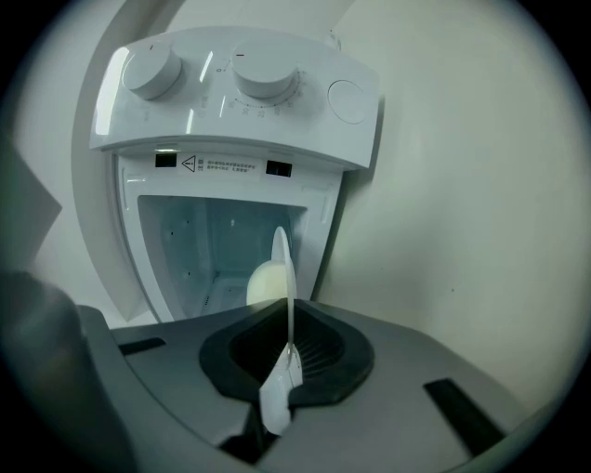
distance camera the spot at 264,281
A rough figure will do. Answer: About 0.11 m.
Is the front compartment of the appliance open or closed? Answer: The front compartment of the appliance is open.
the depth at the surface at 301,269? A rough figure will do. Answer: About 0.17 m.
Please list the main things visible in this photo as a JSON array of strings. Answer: ["white appliance with knobs", "warning label", "thin white disc-like object", "rounded pale object", "grey and black gripper", "pale wall"]
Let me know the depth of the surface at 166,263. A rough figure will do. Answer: About 0.15 m.
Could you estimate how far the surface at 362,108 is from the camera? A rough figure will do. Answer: About 0.08 m.
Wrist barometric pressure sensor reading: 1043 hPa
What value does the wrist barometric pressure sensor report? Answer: 1043 hPa
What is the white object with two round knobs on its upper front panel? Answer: A kitchen appliance, resembling an air fryer
